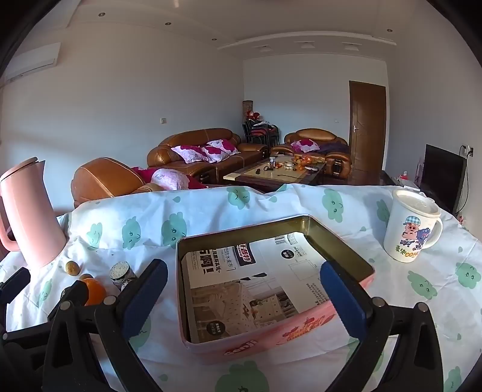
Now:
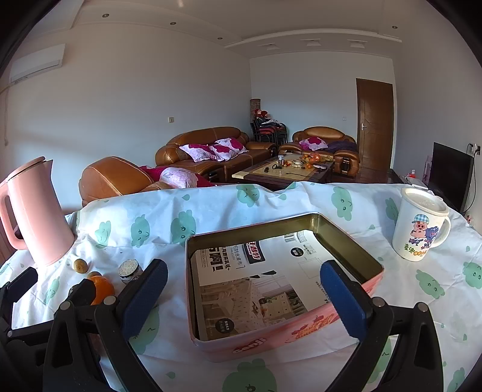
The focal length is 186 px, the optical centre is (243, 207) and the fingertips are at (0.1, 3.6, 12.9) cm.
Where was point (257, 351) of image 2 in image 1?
[248, 353]
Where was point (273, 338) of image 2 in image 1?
[264, 340]
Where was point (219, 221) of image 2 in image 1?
[210, 223]
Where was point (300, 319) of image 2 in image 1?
[291, 321]
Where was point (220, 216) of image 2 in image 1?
[211, 218]
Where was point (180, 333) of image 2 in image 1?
[171, 335]
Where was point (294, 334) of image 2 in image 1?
[285, 336]
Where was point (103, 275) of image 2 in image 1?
[95, 278]
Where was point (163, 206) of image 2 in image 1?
[154, 208]
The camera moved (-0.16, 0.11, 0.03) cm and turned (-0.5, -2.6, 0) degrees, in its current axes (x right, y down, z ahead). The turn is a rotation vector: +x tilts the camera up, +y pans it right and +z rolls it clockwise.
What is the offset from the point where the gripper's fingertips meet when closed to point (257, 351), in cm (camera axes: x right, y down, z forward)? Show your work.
Same point in image 1: (248, 353)
Lens distortion: too large to triangulate
Depth by eye ≈ 12.7 cm
Right of the camera ≈ 1.2 cm
Down from the camera ≈ 12.6 cm
From the fingertips = (right, down, depth) - fingertips = (1.2, 12.6, 12.7) - (0.1, 3.6, 12.9) = (1.1, 9.0, -0.2) cm
Between the fingers? no
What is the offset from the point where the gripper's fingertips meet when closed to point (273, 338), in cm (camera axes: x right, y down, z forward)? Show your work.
Same point in image 1: (264, 340)
Lens distortion: too large to triangulate
Depth by eye ≈ 12.2 cm
Right of the camera ≈ 2.4 cm
Down from the camera ≈ 10.7 cm
From the fingertips = (right, down, depth) - fingertips = (2.4, 10.7, 12.2) - (0.1, 3.6, 12.9) = (2.3, 7.1, -0.7) cm
Between the fingers? no
